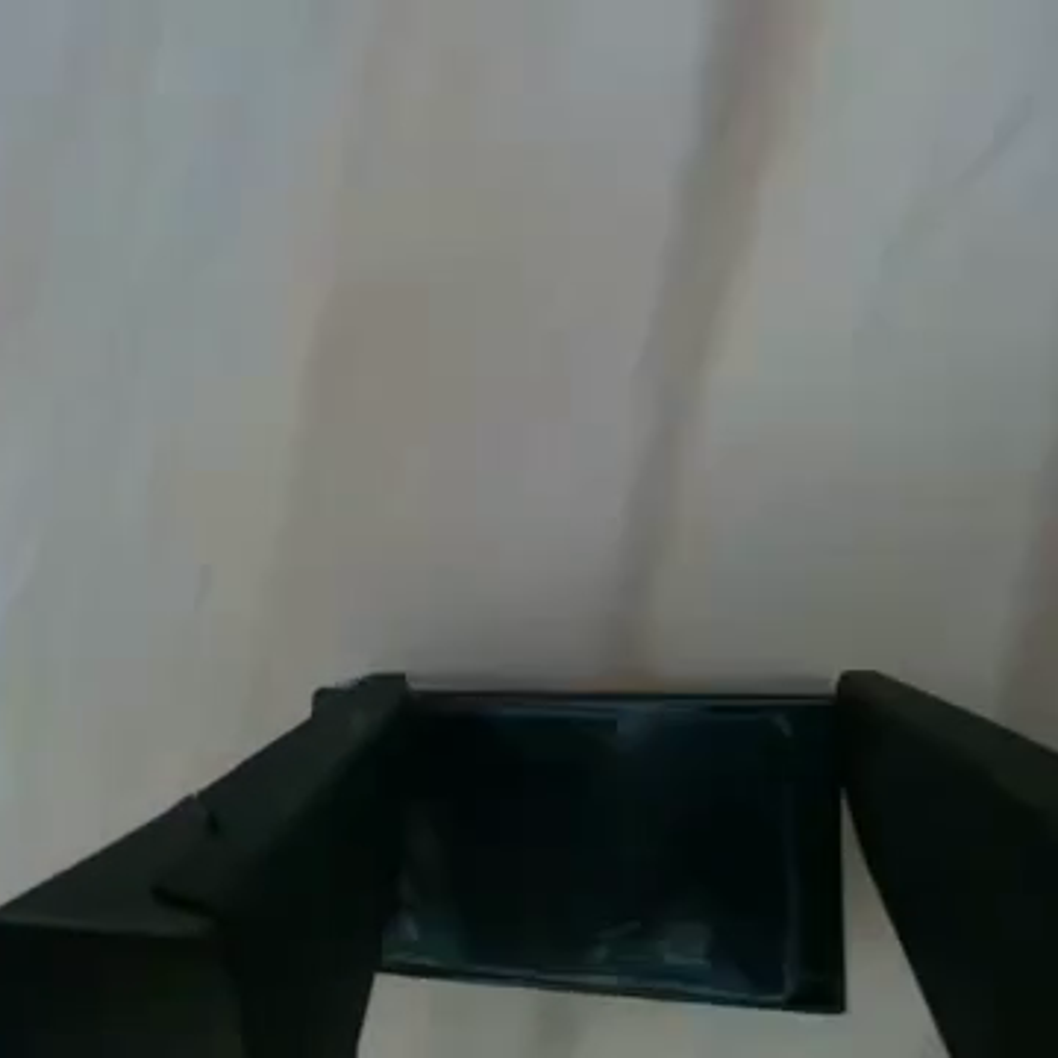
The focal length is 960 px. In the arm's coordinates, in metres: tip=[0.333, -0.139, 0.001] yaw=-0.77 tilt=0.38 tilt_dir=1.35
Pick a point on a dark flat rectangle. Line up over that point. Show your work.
Dark flat rectangle: pixel (595, 853)
Going straight down, the gripper lands at: (618, 705)
Gap right in the image ≈ -0.002 m
Gap up in the image ≈ -0.016 m
Image right, in the arm's axes = (cos(yaw), sin(yaw)) = (cos(-0.77), sin(-0.77)) = (0.718, -0.696)
Image up, in the arm's axes = (-sin(yaw), cos(yaw)) = (0.696, 0.718)
Move = gap right × image right + gap up × image up = -0.002 × (0.718, -0.696) + (-0.016) × (0.696, 0.718) = (-0.013, -0.010) m
Target = tip + move = (0.333, -0.139) + (-0.013, -0.010) = (0.320, -0.149) m
Length of the move = √((-0.013)² + (-0.010)²) = 0.016 m
Already lined up (within 0.02 m)? 0.016 < 0.02, so yes
